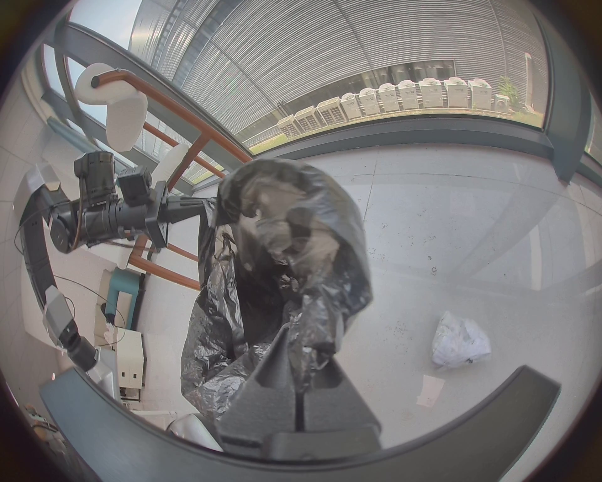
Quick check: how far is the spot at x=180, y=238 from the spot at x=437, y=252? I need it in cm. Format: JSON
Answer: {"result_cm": 199.0}
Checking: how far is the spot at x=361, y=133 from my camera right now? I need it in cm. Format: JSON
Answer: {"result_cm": 50.3}
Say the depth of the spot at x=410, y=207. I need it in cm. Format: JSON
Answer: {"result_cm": 37.5}
